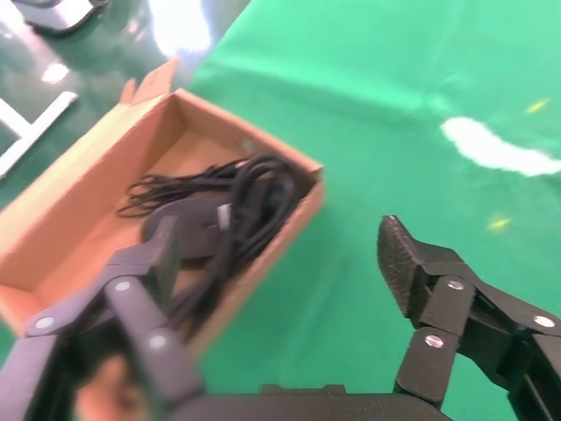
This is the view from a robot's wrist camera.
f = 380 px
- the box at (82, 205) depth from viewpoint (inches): 13.5
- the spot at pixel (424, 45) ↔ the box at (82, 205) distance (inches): 14.9
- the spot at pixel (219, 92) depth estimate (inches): 16.5
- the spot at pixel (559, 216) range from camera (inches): 12.2
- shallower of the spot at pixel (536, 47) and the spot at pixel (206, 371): spot at pixel (206, 371)
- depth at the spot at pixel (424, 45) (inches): 16.0
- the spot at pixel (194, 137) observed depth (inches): 15.5
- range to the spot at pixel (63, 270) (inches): 13.7
